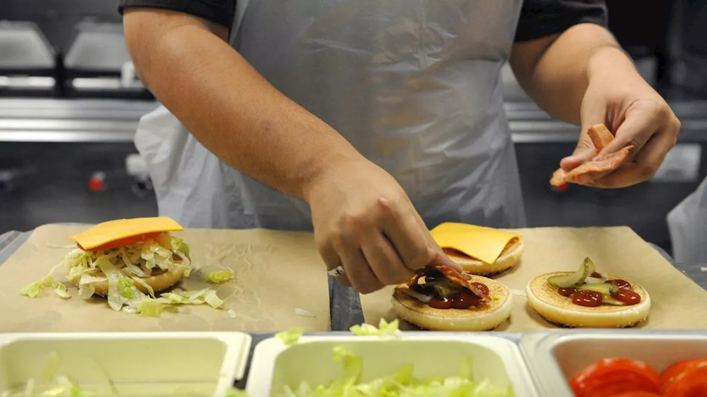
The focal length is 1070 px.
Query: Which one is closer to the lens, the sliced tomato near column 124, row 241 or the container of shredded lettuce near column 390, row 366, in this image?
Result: The container of shredded lettuce
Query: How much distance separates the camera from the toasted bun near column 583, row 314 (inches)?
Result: ~33.4 in
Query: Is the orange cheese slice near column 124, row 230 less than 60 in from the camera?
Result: Yes
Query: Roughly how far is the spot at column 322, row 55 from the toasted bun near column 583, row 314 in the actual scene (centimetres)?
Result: ~33.0 cm
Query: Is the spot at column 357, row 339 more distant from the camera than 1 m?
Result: No
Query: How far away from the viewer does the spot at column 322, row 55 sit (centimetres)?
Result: ~97.3 cm
